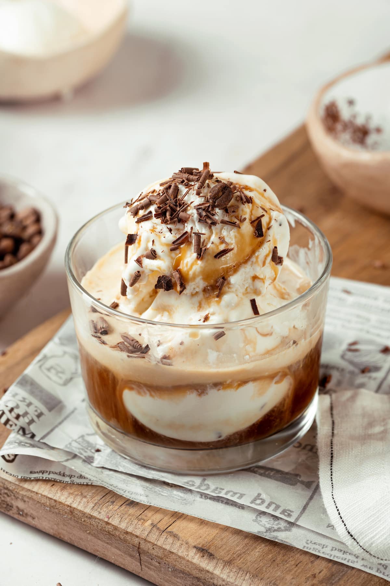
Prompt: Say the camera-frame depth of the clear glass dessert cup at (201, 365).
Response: 37.6 centimetres

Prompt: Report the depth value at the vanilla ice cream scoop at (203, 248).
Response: 37.7 centimetres

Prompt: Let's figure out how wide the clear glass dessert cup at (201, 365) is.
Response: 10.1 centimetres

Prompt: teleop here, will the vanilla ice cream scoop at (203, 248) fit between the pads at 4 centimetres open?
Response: No

